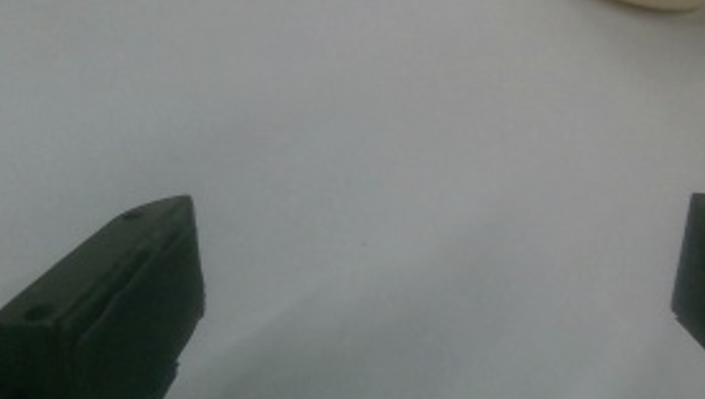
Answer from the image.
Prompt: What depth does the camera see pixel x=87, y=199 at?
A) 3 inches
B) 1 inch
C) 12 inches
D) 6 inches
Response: D

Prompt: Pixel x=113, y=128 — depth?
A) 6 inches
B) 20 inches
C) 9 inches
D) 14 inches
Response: A

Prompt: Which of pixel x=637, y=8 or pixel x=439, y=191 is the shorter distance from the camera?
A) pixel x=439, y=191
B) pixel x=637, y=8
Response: A

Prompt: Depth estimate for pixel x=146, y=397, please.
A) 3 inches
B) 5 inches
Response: A

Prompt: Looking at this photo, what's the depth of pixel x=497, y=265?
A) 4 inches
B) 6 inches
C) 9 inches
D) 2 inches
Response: B

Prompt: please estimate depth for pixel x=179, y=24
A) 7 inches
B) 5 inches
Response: A

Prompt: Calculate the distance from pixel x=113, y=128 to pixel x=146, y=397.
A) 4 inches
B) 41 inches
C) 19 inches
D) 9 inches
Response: A

